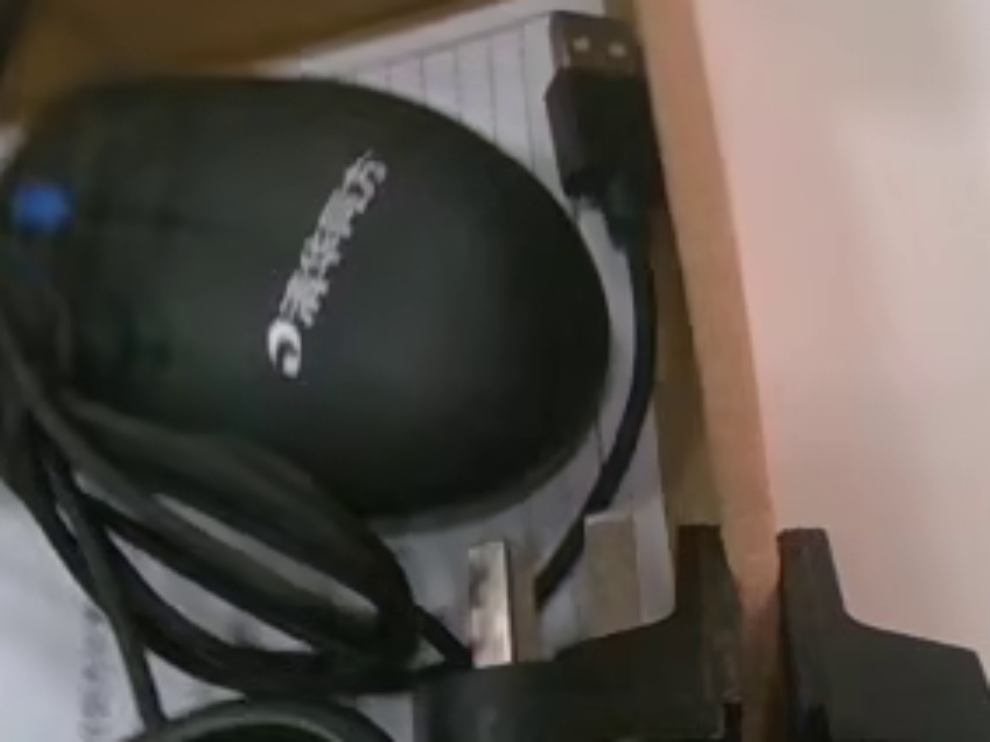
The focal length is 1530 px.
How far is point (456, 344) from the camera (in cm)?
19.0
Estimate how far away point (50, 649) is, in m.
0.218
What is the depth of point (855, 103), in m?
0.231
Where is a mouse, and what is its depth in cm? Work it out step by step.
Location: (320, 267)
Edge pixels: (237, 434), (384, 94)
Span in pixels = √((384 - 237)² + (434 - 94)²) = 370 px
Actual span ≈ 4.8 cm
Depth = focal length · actual span / span in pixels = 1530 · 4.8 / 370 = 19.8 cm
